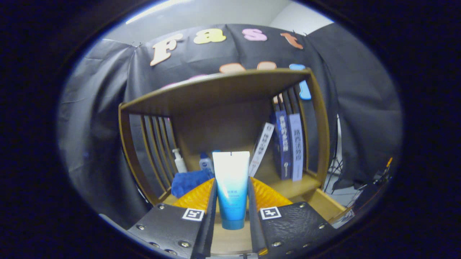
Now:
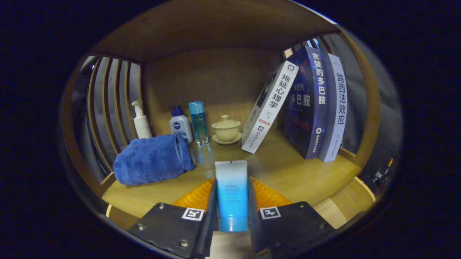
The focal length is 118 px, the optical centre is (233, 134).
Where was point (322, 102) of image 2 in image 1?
[286, 148]
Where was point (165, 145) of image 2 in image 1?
[202, 176]
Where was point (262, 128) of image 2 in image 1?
[255, 165]
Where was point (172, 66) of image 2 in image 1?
[194, 122]
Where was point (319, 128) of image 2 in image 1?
[286, 163]
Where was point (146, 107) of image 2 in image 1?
[179, 150]
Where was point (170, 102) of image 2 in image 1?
[197, 147]
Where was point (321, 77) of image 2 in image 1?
[285, 134]
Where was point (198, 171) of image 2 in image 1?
hidden
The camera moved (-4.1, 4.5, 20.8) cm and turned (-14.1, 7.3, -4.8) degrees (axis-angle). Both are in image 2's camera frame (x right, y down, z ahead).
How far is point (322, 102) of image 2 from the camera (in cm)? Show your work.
Same point in image 1: (286, 148)
Lens distortion: too large to triangulate
Depth ≈ 16.1 cm
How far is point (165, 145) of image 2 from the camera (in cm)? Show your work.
Same point in image 1: (202, 176)
Lens distortion: too large to triangulate
Depth ≈ 18.9 cm
